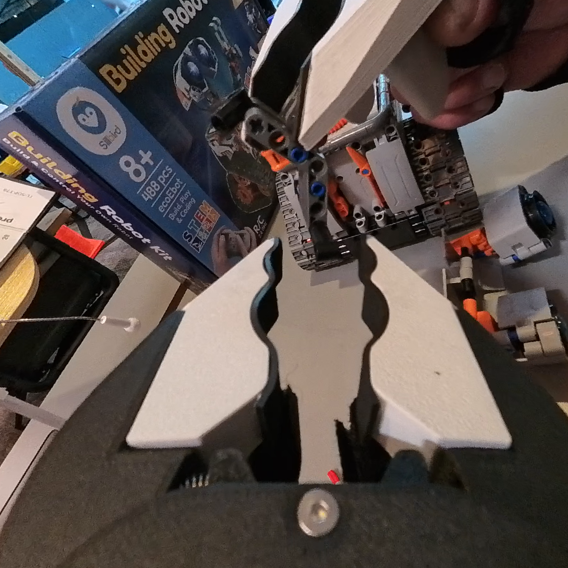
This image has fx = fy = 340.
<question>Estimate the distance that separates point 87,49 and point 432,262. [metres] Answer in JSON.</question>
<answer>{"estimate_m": 0.299}</answer>
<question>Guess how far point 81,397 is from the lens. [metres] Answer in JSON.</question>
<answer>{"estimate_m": 0.437}</answer>
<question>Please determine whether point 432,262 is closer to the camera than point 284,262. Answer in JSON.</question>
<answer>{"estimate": true}</answer>
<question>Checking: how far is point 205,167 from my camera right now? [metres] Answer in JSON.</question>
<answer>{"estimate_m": 0.339}</answer>
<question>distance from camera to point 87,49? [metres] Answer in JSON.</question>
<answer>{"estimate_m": 0.259}</answer>
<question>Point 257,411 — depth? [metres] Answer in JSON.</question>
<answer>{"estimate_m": 0.071}</answer>
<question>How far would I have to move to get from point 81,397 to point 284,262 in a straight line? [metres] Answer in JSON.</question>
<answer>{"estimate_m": 0.293}</answer>
